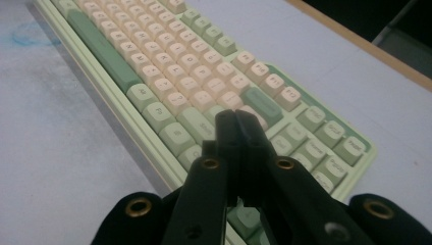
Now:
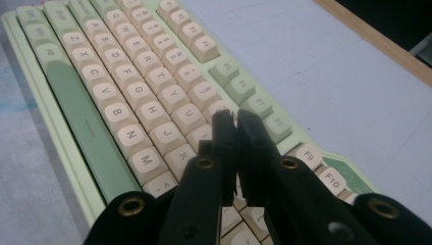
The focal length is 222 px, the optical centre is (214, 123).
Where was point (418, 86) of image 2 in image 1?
[342, 42]
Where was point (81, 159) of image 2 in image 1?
[96, 61]
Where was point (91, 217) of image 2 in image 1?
[106, 88]
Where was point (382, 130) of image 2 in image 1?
[311, 65]
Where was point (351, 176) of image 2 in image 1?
[275, 72]
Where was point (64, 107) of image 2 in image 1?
[83, 33]
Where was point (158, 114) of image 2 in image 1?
[146, 37]
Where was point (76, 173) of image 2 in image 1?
[95, 67]
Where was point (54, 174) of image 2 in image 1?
[76, 78]
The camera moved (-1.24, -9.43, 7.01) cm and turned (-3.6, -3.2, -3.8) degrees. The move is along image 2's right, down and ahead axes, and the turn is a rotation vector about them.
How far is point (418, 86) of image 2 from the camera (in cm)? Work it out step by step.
Same point in image 1: (342, 42)
Lens distortion: small
Without the rotation = (342, 42) rotated by (3.6, 3.2, 3.8) degrees = (369, 32)
Shift in y = 32 - 86 = -54 px
Pixels from centre = 32 - 123 = -91 px
Depth = (focal length * move down - pixels from centre * move ahead) / shift = (222 * (-9.43) - (-91) * 7.01) / (-54) = (-2093.46 - (-637.91)) / (-54) = -1455.55 / (-54) = 27.0 cm
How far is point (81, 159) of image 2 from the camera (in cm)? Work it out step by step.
Same point in image 1: (96, 61)
Lens distortion: small
Without the rotation = (96, 61) rotated by (3.6, 3.2, 3.8) degrees = (114, 40)
Shift in y = 40 - 159 = -119 px
Pixels from centre = 40 - 123 = -83 px
Depth = (focal length * move down - pixels from centre * move ahead) / shift = (222 * (-9.43) - (-83) * 7.01) / (-119) = (-2093.46 - (-581.83)) / (-119) = -1511.63 / (-119) = 12.7 cm
